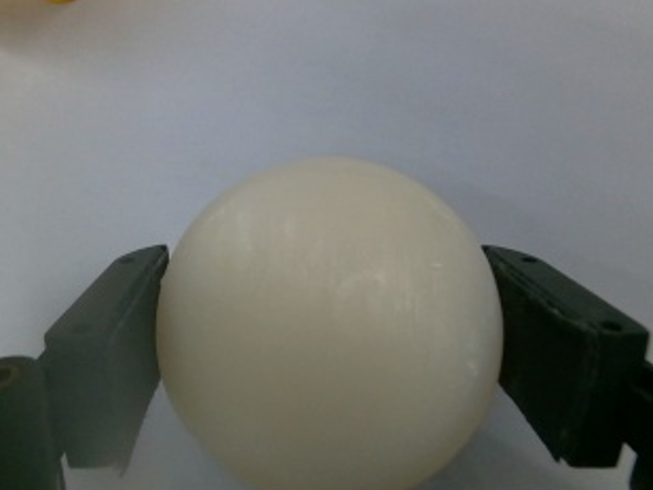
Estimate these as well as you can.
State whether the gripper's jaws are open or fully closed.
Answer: The gripper's jaws are open, set apart from each other.
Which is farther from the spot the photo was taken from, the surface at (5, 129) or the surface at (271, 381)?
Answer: The surface at (5, 129).
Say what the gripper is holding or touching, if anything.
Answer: The gripper is holding a smooth, cream-white ball between its fingers.
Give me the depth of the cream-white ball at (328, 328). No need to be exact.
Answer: Approx. 7 centimetres.
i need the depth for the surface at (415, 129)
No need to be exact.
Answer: Approx. 14 centimetres.
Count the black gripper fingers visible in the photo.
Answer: Two fingers
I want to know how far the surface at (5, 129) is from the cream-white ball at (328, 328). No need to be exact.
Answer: Approx. 14 centimetres.
